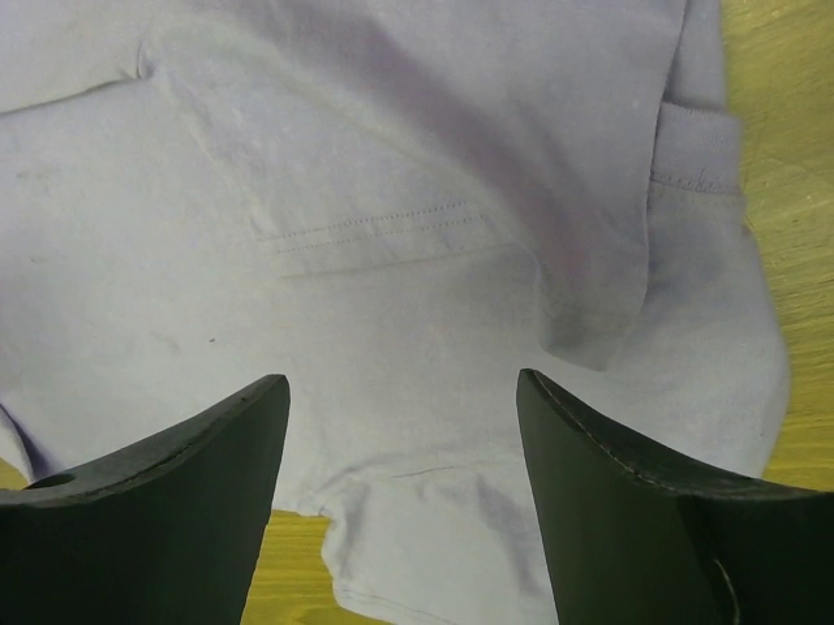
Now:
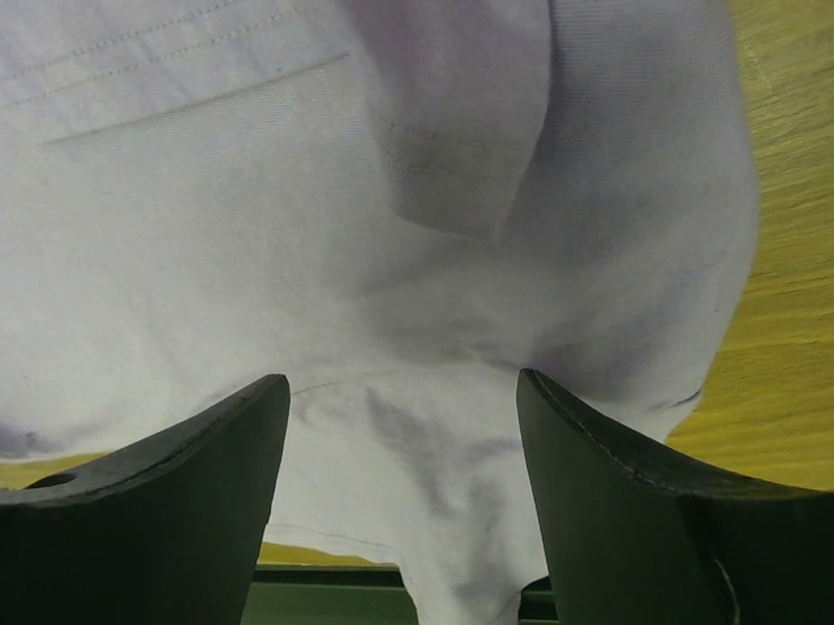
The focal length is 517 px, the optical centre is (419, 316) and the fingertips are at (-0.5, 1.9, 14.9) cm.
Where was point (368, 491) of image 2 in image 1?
[461, 568]
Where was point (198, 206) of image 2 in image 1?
[379, 326]
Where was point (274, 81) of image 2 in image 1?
[456, 254]
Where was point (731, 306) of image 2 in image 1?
[773, 433]
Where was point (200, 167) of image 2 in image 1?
[388, 301]
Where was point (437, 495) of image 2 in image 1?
[527, 574]
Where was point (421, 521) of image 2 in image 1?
[511, 597]
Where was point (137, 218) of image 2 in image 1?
[330, 329]
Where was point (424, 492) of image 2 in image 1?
[516, 569]
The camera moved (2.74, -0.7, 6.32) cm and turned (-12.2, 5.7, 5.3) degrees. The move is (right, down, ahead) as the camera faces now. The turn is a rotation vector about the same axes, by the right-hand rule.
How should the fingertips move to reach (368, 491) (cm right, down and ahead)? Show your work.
In image 1: (461, 568)
Lens distortion: small
Corrected for the turn = (461, 568) rotated by (12.2, -5.7, -5.3) degrees = (425, 440)
Disparity in x = 425 - 368 = 57 px
Pixels from centre = 425 - 419 = 6 px
Depth = (focal length * move right - pixels from centre * move ahead) / disparity = (517 * 2.74 - 6 * 6.32) / 57 = (1416.58 - 37.92) / 57 = 1378.66 / 57 = 24.2 cm
Right of the camera = (x - centre x) * depth / focal length = (368 - 419) * 24.2 / 517 = -2.4 cm
Down from the camera = (y - centre y) * depth / focal length = (491 - 316) * 24.2 / 517 = 8.2 cm
From the fingertips = (right, down, depth) - fingertips = (-2.4, 8.2, 24.2) - (-0.5, 1.9, 14.9) = (-1.9, 6.3, 9.3) cm
If I closed now, would that point be between the fingertips? no
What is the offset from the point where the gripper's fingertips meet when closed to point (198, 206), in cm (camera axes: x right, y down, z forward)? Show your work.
In image 1: (379, 326)
Lens distortion: small
Corrected for the turn = (379, 326) rotated by (12.2, -5.7, -5.3) degrees = (321, 220)
Disparity in x = 321 - 198 = 123 px
Pixels from centre = 321 - 419 = -98 px
Depth = (focal length * move right - pixels from centre * move ahead) / disparity = (517 * 2.74 - (-98) * 6.32) / 123 = (1416.58 - (-619.36)) / 123 = 2035.94 / 123 = 16.6 cm
Right of the camera = (x - centre x) * depth / focal length = (198 - 419) * 16.6 / 517 = -7.1 cm
Down from the camera = (y - centre y) * depth / focal length = (206 - 316) * 16.6 / 517 = -3.5 cm
From the fingertips = (right, down, depth) - fingertips = (-7.1, -3.5, 16.6) - (-0.5, 1.9, 14.9) = (-6.6, -5.4, 1.7) cm
If I closed now, would that point be between the fingertips? no
